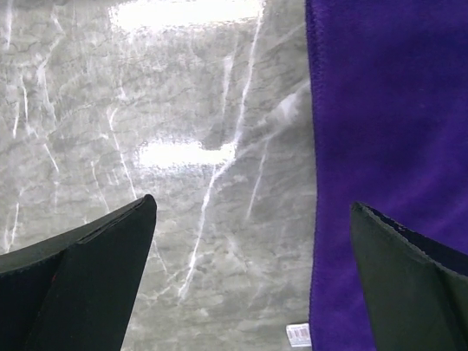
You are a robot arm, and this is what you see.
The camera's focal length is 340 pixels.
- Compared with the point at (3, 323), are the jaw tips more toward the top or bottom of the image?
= top
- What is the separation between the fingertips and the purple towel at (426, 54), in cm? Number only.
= 13.3
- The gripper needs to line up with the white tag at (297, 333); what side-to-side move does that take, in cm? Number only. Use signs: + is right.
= 3.2
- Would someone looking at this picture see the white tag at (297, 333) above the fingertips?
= no
